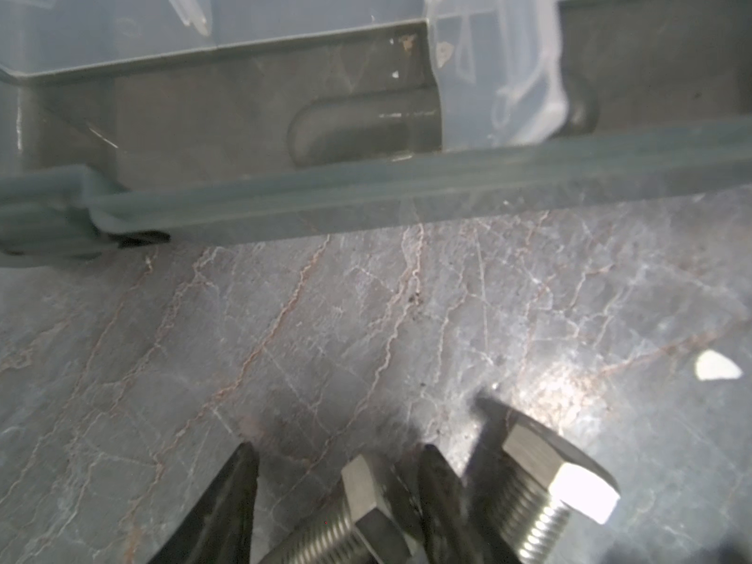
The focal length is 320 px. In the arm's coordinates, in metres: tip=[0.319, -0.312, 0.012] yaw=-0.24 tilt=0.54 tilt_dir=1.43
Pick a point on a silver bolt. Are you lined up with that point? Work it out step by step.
Silver bolt: at (556, 482)
Spot straight below the gripper: (334, 456)
Gap right in the picture: about 0.056 m
Gap up in the picture: about 0.002 m
Picture right, in the arm's axes = (cos(yaw), sin(yaw)) = (cos(-0.24), sin(-0.24)) = (0.971, -0.238)
Picture up, in the arm's axes = (-sin(yaw), cos(yaw)) = (0.238, 0.971)
Move = gap right * picture right + gap up * picture up = 0.056 * (0.971, -0.238) + 0.002 * (0.238, 0.971) = (0.055, -0.011) m
Goal = tip + move = (0.319, -0.312) + (0.055, -0.011) = (0.374, -0.323) m
Length of the move = sqrt(0.055^2 + (-0.011)^2) = 0.056 m
Lined up (within 0.02 m)? 0.056 >= 0.02, so no
